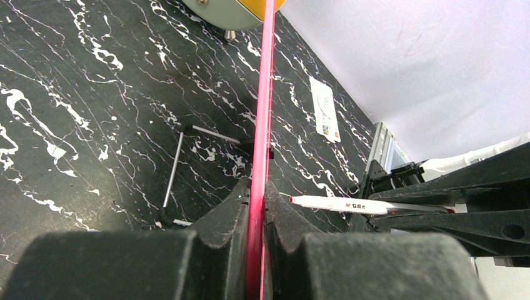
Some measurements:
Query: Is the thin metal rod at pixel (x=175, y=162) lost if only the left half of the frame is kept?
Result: no
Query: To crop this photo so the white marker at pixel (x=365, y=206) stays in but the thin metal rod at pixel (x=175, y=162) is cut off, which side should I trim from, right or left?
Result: left
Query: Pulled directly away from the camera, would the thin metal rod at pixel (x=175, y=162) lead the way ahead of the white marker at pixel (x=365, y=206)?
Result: yes
